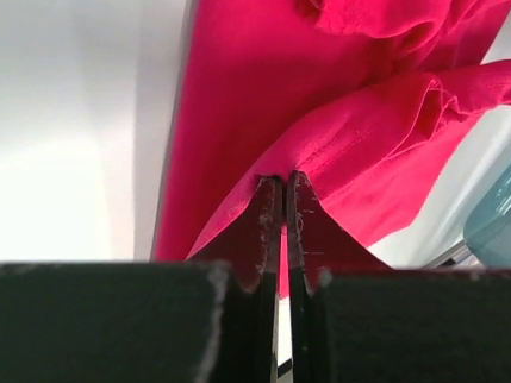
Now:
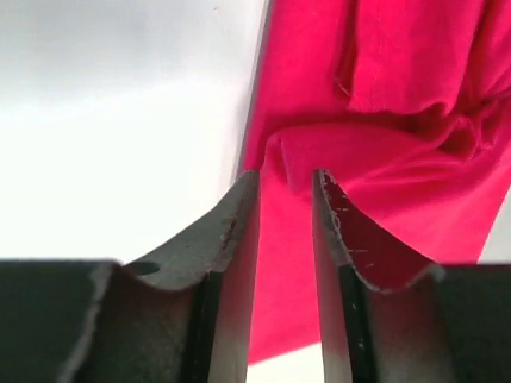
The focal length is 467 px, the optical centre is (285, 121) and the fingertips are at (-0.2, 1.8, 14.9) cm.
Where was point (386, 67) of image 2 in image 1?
out of view
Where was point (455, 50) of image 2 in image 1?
out of view
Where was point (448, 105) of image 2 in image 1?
[435, 24]
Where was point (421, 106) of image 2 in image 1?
[402, 28]
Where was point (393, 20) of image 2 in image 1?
out of view
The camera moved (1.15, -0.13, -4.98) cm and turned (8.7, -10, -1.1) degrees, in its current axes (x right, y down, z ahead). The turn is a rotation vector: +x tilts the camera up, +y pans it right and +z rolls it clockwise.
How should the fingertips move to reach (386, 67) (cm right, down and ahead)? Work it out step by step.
In image 1: out of view, so can't triangulate
Estimated depth ≈ 21.2 cm
Right of the camera = (x - centre x) * depth / focal length = (386 - 285) * 21.2 / 467 = 4.6 cm
Down from the camera = (y - centre y) * depth / focal length = (67 - 121) * 21.2 / 467 = -2.5 cm
Offset = (right, down, depth) - fingertips = (4.6, -2.5, 21.2) - (-0.2, 1.8, 14.9) = (4.8, -4.3, 6.3) cm
Between the fingers? no
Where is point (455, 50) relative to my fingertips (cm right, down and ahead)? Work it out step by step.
In image 1: out of view, so can't triangulate
Estimated depth ≈ 21.6 cm
Right of the camera = (x - centre x) * depth / focal length = (455 - 285) * 21.6 / 467 = 7.9 cm
Down from the camera = (y - centre y) * depth / focal length = (50 - 121) * 21.6 / 467 = -3.3 cm
Offset = (right, down, depth) - fingertips = (7.9, -3.3, 21.6) - (-0.2, 1.8, 14.9) = (8.1, -5.1, 6.7) cm
Between the fingers? no
